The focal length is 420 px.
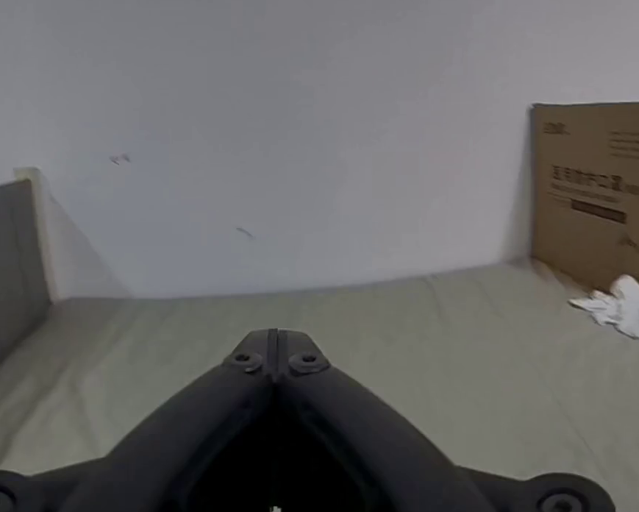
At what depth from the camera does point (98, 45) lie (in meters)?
0.908

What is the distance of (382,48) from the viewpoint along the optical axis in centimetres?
103.8

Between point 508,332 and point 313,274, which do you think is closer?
point 508,332

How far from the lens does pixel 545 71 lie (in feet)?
3.741

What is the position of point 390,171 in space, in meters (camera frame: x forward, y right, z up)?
(1.148, 0.200, 0.233)

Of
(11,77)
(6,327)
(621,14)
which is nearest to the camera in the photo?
(6,327)

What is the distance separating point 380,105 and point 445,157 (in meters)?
0.252

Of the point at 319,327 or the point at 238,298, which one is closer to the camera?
the point at 319,327

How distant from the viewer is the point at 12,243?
0.837m

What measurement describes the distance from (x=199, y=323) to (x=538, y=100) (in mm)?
1195

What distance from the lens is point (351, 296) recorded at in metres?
1.119

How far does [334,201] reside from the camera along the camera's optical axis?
3.764 feet

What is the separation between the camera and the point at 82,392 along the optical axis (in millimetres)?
676

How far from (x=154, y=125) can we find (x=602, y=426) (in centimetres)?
117.1

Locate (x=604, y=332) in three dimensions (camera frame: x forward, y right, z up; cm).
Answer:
(79.2, 61.9, -20.3)

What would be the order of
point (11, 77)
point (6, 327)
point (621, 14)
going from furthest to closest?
1. point (621, 14)
2. point (11, 77)
3. point (6, 327)

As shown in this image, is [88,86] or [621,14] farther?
[621,14]

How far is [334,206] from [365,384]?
554 mm

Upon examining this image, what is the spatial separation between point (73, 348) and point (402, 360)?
0.699 meters

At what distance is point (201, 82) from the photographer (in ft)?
3.247

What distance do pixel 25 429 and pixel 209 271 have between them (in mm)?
680

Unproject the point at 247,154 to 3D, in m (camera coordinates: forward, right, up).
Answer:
(1.069, -0.191, 0.267)

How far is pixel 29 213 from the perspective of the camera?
927 mm
